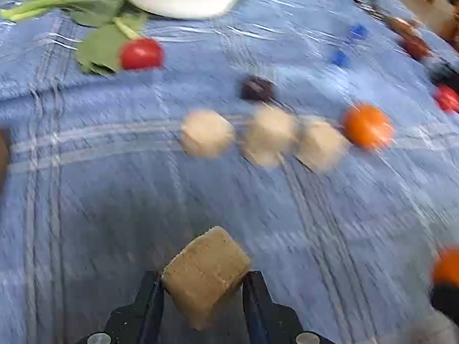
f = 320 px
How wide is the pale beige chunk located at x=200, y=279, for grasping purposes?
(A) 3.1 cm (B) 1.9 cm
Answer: A
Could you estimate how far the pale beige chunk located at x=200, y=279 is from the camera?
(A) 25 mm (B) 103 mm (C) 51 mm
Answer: B
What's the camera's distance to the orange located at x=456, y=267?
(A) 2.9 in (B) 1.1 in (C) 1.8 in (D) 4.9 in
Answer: D
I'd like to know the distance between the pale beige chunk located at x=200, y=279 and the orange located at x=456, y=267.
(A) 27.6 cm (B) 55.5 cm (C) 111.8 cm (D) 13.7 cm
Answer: D
